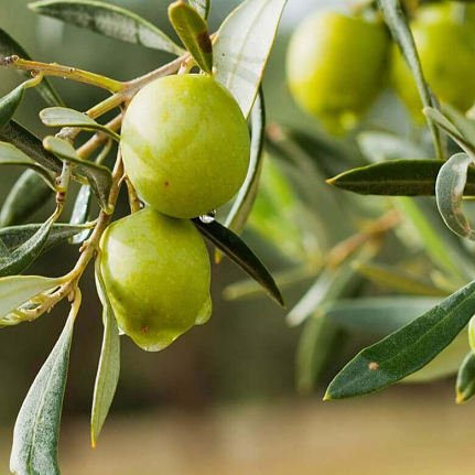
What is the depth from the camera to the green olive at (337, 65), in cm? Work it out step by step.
Edge pixels: (337, 10), (337, 135)
Physical size across the view ≈ 3.3 cm
Size in the image = 135 − 10 = 125 px
Focal length ≈ 2070 px
Distance = focal length × physical size / size in the image = 2070 × 3.3 / 125 = 54.6 cm
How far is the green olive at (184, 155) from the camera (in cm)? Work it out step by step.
Edge pixels: (184, 73), (184, 218)
Physical size across the view ≈ 2.5 cm
Size in the image = 218 − 73 = 145 px
Distance = focal length × physical size / size in the image = 2070 × 2.5 / 145 = 35.7 cm
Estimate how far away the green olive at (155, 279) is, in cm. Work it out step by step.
Edge pixels: (150, 207), (150, 352)
Physical size across the view ≈ 2.5 cm
Size in the image = 352 − 207 = 145 px
Distance = focal length × physical size / size in the image = 2070 × 2.5 / 145 = 35.7 cm
